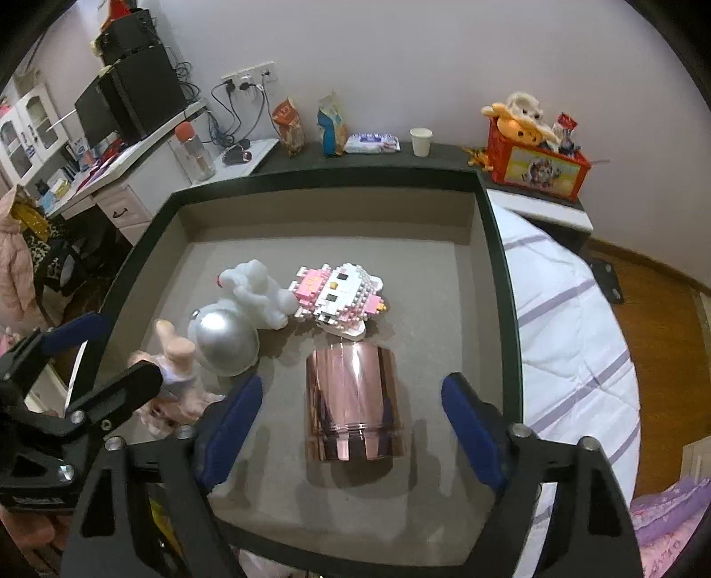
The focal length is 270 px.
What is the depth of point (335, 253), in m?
0.214
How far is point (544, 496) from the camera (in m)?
0.102
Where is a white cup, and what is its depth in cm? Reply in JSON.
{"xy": [421, 135], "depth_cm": 76.4}
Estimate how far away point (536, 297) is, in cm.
16.8
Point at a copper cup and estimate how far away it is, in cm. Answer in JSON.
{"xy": [354, 422], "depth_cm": 11.1}
